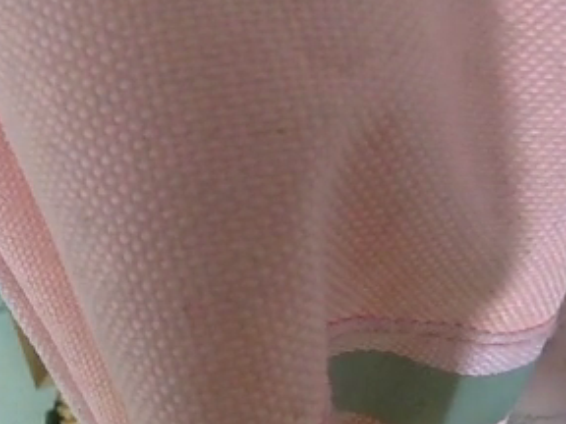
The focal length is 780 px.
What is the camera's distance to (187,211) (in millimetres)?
55

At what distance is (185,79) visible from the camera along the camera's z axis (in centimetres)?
5.3

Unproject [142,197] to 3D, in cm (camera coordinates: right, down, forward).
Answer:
(-1.0, -0.1, 5.5)

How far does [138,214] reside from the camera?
0.182 ft

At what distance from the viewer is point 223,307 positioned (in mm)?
58

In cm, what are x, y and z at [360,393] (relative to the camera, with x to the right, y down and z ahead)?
(0.9, 2.1, 8.8)

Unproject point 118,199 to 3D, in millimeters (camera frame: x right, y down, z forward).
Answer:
(-12, -1, 55)

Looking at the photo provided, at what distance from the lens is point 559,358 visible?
0.792ft

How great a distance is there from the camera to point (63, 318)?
0.286 feet

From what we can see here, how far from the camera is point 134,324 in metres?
0.06

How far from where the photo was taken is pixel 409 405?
0.09 m

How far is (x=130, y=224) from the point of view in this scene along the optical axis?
0.183ft
